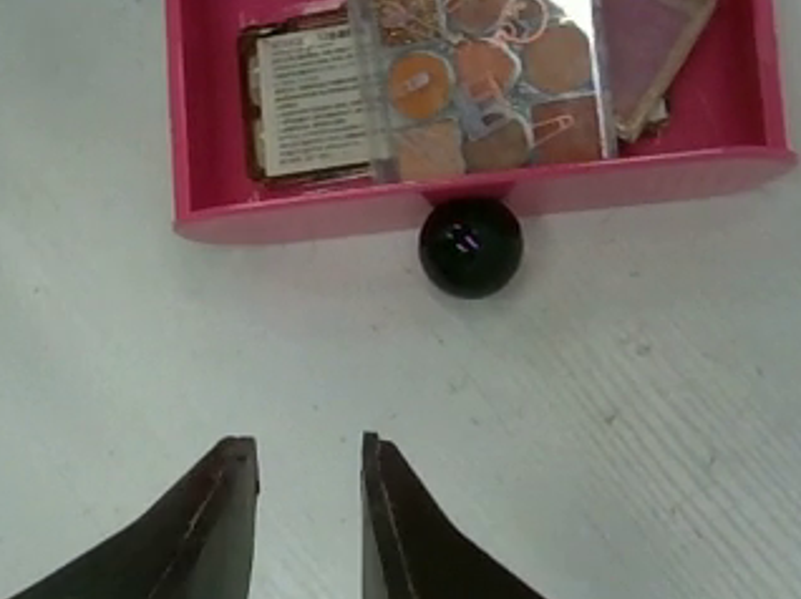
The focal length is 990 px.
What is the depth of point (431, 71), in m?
0.29
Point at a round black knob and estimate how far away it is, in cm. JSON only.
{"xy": [474, 245], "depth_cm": 27.7}
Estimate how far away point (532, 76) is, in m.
0.28
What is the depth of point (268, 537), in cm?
31.3
